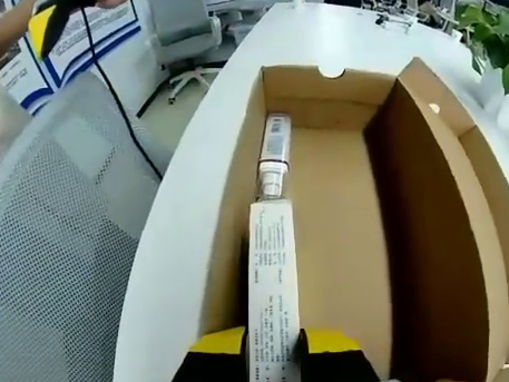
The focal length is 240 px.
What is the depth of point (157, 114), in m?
1.631
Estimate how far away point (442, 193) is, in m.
0.141
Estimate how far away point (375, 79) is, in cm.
20.1
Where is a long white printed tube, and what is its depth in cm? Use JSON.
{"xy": [273, 264], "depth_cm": 13.3}
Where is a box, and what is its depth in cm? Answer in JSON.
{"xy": [440, 219], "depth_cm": 14.3}
